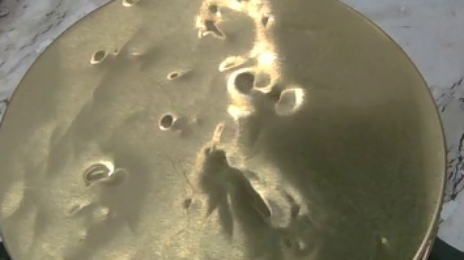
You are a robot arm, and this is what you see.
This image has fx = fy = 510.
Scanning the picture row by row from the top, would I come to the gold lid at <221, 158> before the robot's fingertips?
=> yes
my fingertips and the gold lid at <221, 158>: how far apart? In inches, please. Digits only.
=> 2.5
